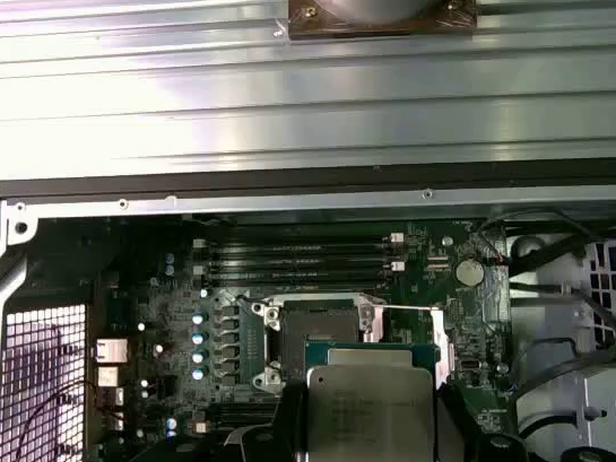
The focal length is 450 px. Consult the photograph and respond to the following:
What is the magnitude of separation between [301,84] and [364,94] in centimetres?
5.5

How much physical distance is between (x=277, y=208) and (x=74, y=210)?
0.313ft

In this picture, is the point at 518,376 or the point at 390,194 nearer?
the point at 390,194

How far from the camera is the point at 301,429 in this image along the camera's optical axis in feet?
0.447

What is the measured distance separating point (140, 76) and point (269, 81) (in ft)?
0.375

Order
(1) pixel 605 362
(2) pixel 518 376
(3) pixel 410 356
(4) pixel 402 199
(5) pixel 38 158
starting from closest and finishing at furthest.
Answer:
(3) pixel 410 356 → (4) pixel 402 199 → (1) pixel 605 362 → (2) pixel 518 376 → (5) pixel 38 158

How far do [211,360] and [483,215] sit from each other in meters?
0.232

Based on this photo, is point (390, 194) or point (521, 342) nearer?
point (390, 194)

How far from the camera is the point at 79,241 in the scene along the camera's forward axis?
26.6cm

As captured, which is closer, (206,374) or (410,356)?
(410,356)

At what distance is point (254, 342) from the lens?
1.123 feet

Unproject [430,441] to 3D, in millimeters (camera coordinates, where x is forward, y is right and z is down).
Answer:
(142, 39, 67)

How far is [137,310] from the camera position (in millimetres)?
353

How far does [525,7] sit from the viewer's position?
0.370 metres

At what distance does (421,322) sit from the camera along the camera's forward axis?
0.334 metres

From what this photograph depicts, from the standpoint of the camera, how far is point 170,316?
0.351 meters

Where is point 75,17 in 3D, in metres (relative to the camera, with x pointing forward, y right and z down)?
(0.402, -0.210, -0.193)

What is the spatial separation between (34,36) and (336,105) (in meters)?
0.283

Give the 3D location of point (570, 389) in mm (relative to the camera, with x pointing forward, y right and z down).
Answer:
(334, 199, 120)

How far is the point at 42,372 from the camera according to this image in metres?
0.278

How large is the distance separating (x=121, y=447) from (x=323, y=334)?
172 millimetres

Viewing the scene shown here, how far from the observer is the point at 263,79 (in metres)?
0.383

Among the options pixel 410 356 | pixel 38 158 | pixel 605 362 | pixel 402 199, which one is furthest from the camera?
pixel 38 158
